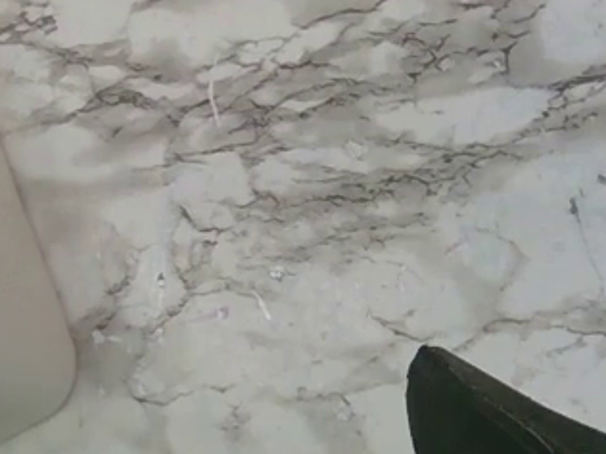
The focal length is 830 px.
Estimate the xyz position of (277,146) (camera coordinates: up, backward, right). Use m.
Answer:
(0.039, -0.412, -0.014)

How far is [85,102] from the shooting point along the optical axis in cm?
45.1

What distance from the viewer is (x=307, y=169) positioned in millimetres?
406

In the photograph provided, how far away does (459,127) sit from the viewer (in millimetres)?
389

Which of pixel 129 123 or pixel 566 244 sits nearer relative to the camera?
pixel 566 244

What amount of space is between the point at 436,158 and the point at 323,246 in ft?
0.212

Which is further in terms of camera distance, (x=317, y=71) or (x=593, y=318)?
(x=317, y=71)

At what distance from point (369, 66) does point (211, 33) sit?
8.7cm

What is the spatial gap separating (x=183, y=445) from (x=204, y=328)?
5.7cm

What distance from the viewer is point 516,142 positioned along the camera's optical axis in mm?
380

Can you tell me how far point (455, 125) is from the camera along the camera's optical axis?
0.389m

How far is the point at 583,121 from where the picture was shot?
1.227ft

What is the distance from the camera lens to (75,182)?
0.442m

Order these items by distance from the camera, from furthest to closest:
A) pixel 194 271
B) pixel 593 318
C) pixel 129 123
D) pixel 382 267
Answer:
pixel 129 123, pixel 194 271, pixel 382 267, pixel 593 318

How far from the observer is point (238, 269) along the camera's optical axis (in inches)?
15.94

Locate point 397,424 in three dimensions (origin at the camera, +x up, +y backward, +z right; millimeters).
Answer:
(-87, -369, 40)

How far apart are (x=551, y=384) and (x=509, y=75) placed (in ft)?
0.447

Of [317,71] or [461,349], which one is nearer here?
[461,349]

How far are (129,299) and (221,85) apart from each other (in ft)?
0.393

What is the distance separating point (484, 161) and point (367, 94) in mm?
64

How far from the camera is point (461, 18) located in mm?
399

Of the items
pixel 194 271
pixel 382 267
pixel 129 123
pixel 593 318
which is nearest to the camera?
pixel 593 318

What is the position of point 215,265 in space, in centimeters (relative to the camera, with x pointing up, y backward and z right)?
(-1.9, -40.9, -4.4)
